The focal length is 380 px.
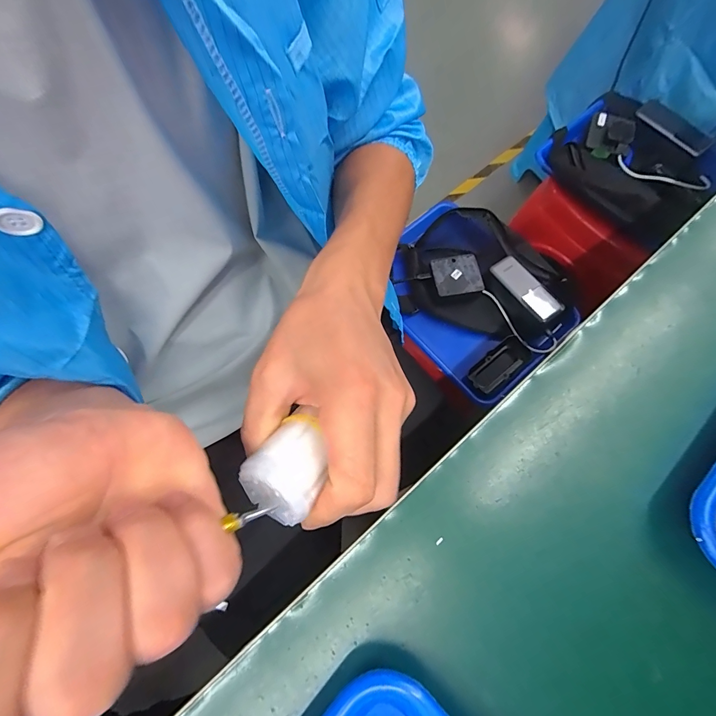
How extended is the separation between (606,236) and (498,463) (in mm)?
567

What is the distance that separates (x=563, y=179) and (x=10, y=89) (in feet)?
2.37

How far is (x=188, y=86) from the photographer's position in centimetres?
20.8

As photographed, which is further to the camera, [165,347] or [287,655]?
[165,347]

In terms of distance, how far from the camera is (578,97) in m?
0.91

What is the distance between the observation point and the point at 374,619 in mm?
223

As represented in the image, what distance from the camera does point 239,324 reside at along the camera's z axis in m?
0.37

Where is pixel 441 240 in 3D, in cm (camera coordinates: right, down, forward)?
(16.1, -22.7, 72.5)

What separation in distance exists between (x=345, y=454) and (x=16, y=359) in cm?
19.0

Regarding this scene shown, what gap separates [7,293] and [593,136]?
0.83 m

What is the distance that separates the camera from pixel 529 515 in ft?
0.80

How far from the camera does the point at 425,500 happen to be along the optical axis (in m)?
0.24

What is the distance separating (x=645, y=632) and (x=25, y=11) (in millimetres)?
426

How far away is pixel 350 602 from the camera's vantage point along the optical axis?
226 mm

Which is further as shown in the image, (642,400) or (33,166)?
(642,400)

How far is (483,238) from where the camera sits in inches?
26.48

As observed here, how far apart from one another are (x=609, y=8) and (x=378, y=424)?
1.19 m

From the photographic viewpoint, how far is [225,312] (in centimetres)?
35.5

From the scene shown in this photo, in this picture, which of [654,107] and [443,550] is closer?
[443,550]

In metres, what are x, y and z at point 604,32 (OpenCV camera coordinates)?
(0.561, -0.742, 0.856)

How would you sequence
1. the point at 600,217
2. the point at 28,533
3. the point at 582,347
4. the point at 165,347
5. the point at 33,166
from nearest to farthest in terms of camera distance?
the point at 28,533, the point at 33,166, the point at 582,347, the point at 165,347, the point at 600,217

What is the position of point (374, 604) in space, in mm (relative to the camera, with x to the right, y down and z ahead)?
(10, 148, 226)

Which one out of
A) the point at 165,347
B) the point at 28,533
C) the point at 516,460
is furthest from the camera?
the point at 165,347
